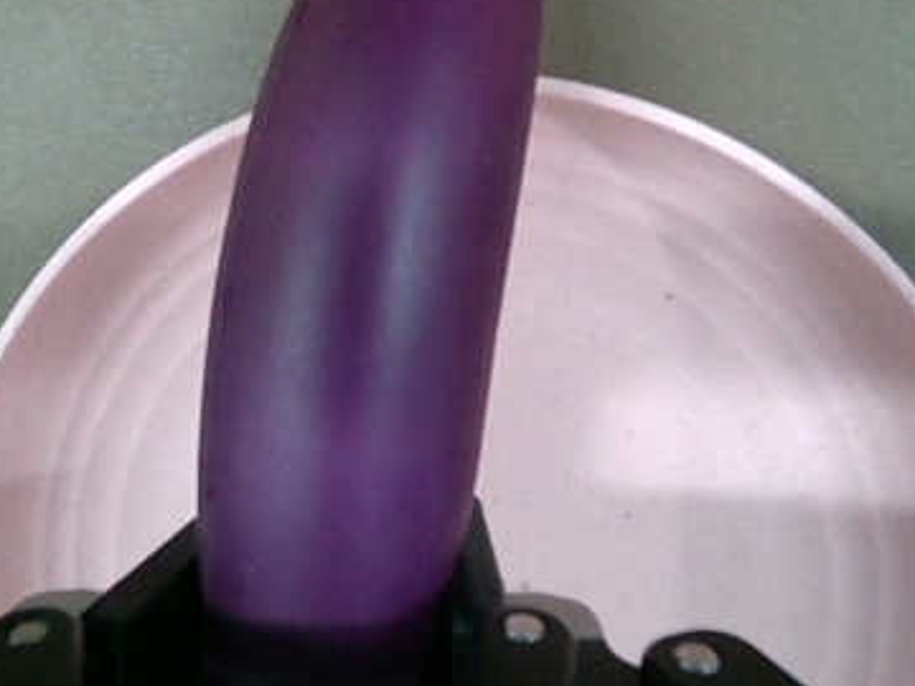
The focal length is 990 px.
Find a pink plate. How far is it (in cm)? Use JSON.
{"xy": [743, 435], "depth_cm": 18.9}
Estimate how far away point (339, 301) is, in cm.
11.1
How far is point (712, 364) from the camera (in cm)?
18.9
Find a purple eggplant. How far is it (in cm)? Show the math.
Position in the image: (367, 250)
Edges: (229, 214), (506, 256)
Size in the image = sqrt((506 - 229)^2 + (256 - 214)^2) = 280 px
True size: about 3.4 cm
Depth = focal length * true size / size in the image = 990 * 3.4 / 280 = 12.0 cm
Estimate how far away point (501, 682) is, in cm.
10.4
